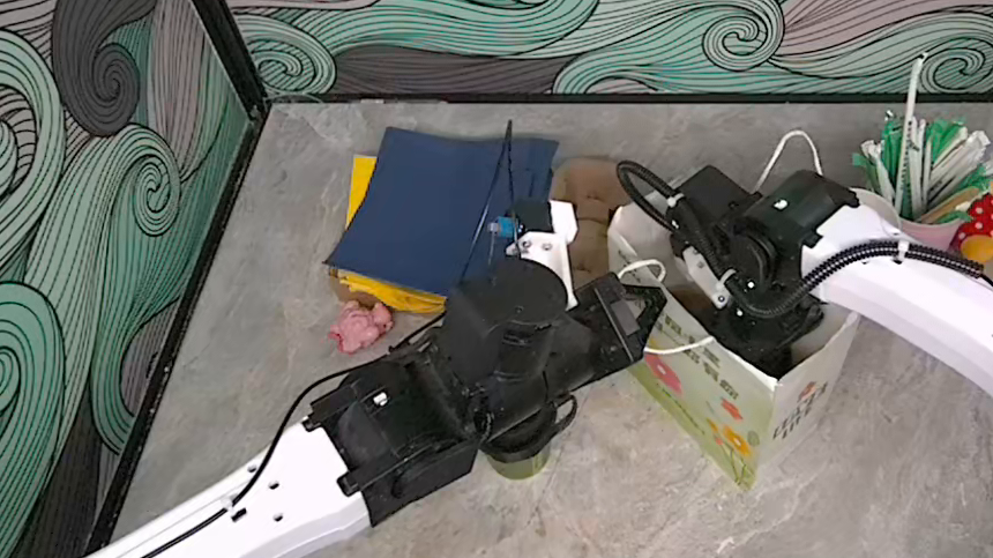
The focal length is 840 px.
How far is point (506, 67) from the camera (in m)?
1.225
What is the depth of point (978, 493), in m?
0.866
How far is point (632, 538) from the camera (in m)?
0.841
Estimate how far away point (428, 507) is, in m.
0.866
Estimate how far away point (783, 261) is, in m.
0.604
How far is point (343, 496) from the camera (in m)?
0.469
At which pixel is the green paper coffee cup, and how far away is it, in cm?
(535, 465), 84.6 cm
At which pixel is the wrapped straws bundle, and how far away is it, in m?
(925, 166), 0.937 m
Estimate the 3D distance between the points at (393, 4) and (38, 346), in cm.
57.9
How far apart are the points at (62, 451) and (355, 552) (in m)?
0.318
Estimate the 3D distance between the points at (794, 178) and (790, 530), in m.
0.417
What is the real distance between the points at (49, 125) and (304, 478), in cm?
57.7
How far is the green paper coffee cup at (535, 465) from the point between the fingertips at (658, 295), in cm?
27.0
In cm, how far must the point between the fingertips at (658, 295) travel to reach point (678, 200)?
8.2
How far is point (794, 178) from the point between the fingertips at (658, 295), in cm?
15.3
